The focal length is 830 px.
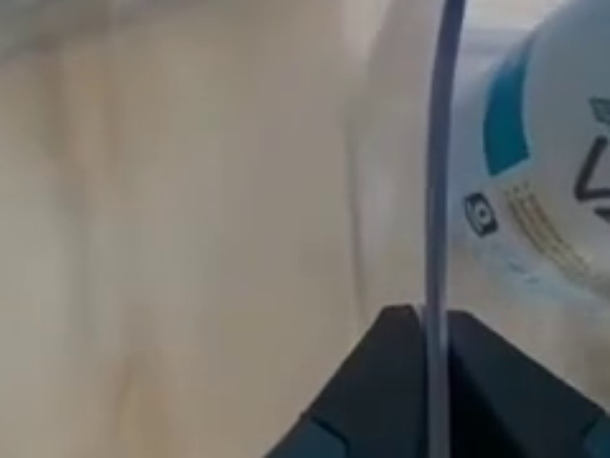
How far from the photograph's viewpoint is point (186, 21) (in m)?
0.17

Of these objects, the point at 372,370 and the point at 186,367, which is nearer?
the point at 372,370

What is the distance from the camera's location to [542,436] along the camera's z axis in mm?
69

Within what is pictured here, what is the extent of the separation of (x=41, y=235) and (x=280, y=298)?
0.05m

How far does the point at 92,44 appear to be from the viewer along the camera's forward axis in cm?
16.2

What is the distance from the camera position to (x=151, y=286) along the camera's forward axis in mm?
159

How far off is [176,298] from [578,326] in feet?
0.27

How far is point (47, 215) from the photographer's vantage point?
0.16 metres

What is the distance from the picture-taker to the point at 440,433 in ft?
0.29

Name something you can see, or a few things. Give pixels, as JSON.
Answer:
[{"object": "plastic bin", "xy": [453, 52]}]

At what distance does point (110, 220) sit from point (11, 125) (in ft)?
0.08

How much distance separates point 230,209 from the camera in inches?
6.41

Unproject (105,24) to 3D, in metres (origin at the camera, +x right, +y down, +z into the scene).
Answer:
(-0.039, -0.040, 0.163)

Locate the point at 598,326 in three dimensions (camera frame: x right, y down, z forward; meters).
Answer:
(0.062, 0.021, 0.172)

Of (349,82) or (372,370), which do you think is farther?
(349,82)

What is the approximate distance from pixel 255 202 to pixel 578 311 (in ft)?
0.23

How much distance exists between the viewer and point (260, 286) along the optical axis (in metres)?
0.16
